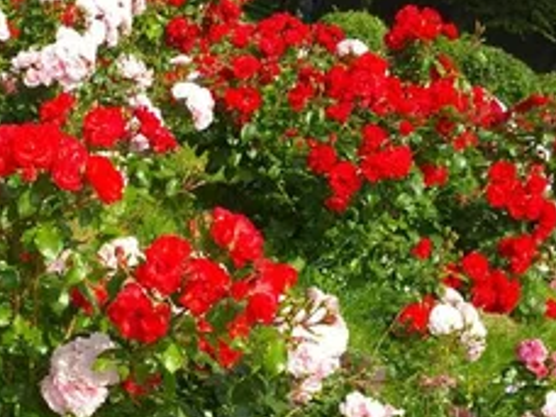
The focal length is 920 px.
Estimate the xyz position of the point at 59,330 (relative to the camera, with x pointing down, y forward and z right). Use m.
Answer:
(0.33, 2.41, -0.58)

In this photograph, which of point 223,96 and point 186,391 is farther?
point 223,96

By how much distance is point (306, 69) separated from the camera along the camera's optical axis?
516 cm

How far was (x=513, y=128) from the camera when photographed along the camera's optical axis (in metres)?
5.92

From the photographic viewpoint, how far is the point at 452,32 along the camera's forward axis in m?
6.23

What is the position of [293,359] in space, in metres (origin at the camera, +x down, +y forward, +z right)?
(0.41, 2.49, 0.04)

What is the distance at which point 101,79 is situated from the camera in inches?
169

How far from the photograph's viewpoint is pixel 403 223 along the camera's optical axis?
5.31 m

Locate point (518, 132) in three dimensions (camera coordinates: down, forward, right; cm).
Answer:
(-45, 591, 145)

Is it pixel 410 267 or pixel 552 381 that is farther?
pixel 410 267

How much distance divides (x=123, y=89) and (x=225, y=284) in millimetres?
2343

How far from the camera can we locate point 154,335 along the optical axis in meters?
2.08

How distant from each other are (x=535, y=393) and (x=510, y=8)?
1003 inches

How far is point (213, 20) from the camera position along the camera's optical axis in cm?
590

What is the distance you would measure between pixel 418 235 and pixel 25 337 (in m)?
3.41

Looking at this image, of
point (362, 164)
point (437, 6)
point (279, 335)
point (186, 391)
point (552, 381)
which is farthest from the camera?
point (437, 6)

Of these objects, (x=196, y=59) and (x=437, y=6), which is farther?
(x=437, y=6)

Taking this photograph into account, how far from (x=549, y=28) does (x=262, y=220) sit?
25215 mm

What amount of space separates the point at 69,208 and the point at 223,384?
737mm

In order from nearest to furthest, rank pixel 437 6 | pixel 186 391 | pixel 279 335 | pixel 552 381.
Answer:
1. pixel 279 335
2. pixel 186 391
3. pixel 552 381
4. pixel 437 6

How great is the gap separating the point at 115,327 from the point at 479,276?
9.32 feet

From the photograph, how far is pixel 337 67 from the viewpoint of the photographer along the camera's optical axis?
5263 millimetres

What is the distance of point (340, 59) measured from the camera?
5655mm
